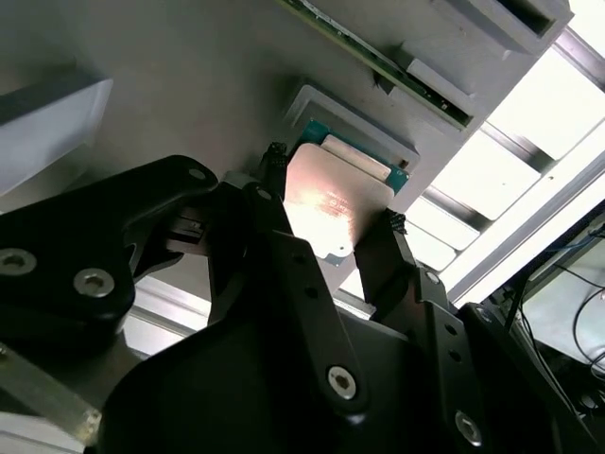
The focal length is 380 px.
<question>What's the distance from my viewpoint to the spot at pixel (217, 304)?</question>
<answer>3.9 in</answer>
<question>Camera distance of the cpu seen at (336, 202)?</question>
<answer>5.7 in</answer>
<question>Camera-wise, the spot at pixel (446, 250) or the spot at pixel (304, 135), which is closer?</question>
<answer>The spot at pixel (304, 135)</answer>
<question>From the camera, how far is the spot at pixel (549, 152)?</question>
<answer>6.8 in</answer>
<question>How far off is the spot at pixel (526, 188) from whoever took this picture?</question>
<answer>7.2 in</answer>
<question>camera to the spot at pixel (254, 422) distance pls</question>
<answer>2.3 in</answer>
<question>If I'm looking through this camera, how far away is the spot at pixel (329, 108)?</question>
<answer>5.7 in</answer>
